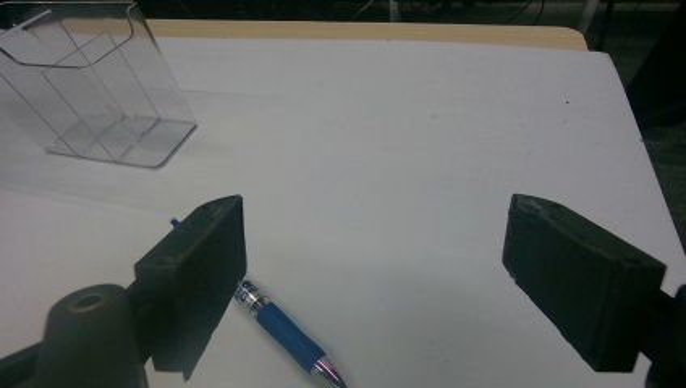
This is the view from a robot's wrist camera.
Which has the larger distance to the camera, pixel x=418, y=277 or pixel x=369, y=118?

Pixel x=369, y=118 is deeper.

How far away from the viewer does pixel x=122, y=189 sit?

The depth is 25.9 centimeters.

Give me the range from the camera to pixel x=190, y=126.

About 29.5 centimeters from the camera.

Estimate the distance between the camera and pixel x=468, y=371.

Estimated at 15.3 centimeters.

At what distance from the camera does pixel x=512, y=325 appear?

Pixel x=512, y=325 sits about 16.4 centimeters away.

Not the pixel distance, the real one: how far is pixel x=190, y=126 from pixel x=468, y=371?

Close to 26.7 centimeters.

How far does the camera sit from pixel x=491, y=198?

It's about 21.5 centimeters away.

